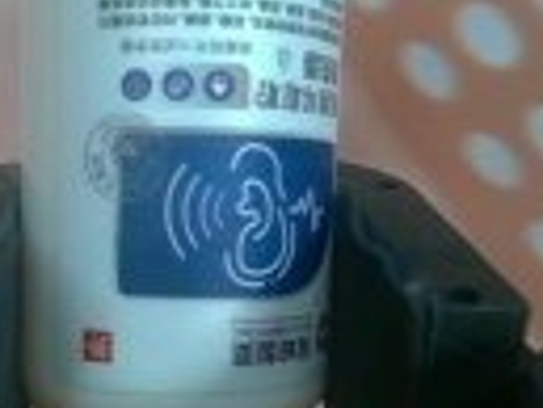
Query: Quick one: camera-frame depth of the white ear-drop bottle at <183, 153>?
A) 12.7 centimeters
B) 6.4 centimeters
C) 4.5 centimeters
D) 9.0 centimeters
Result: D) 9.0 centimeters
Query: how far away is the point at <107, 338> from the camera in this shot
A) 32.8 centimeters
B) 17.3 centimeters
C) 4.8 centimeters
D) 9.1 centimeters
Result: D) 9.1 centimeters
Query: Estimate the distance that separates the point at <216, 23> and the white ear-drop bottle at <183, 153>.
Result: 1.3 centimeters.
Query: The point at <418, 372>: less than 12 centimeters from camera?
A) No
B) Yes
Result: B) Yes
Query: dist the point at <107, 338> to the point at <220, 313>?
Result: 1.2 centimeters.
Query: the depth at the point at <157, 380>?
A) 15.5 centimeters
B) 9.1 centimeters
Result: B) 9.1 centimeters
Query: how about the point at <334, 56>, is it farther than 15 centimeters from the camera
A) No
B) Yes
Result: A) No
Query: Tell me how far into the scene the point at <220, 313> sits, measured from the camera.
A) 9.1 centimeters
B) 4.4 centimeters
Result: A) 9.1 centimeters
